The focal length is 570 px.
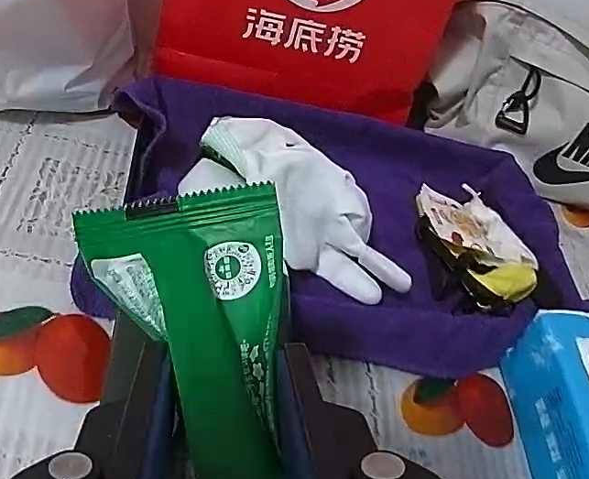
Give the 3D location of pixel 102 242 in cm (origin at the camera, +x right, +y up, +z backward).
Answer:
(-4.4, -0.1, -12.3)

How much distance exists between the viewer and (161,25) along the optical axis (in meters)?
0.415

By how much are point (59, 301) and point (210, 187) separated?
11.0 cm

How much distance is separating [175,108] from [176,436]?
0.352m

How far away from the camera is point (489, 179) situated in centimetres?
49.0

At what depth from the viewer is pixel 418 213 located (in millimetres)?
410

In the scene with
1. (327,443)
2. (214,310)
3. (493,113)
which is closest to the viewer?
(327,443)

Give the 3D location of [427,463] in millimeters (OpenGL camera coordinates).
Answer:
(77, -125, -293)

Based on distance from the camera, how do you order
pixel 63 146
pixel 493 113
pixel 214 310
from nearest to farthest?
pixel 214 310 < pixel 63 146 < pixel 493 113

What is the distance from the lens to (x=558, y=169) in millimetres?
511

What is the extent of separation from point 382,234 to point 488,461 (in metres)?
0.184

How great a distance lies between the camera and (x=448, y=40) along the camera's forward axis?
0.501 meters

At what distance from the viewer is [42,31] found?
12.92 inches

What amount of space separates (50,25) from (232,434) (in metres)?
0.323

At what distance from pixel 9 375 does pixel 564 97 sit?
49.8cm

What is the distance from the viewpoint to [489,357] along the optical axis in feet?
1.127

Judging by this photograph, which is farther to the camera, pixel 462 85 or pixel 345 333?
pixel 462 85

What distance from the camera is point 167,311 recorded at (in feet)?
0.383

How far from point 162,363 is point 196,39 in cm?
36.8

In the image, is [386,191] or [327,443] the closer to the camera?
[327,443]

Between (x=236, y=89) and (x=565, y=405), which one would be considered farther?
(x=236, y=89)

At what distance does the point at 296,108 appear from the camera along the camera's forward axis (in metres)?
0.448

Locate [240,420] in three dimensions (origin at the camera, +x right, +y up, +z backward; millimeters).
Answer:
(-10, -36, -108)
